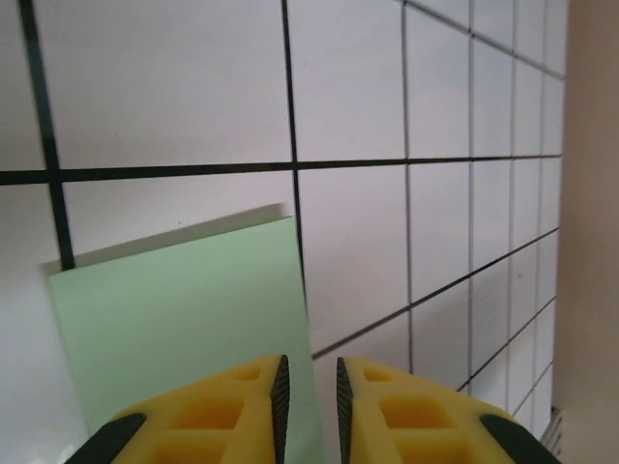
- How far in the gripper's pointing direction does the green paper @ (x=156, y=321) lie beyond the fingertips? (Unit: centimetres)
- 4.3 centimetres
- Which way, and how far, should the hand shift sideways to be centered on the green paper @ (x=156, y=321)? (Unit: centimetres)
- 5.8 centimetres to the left
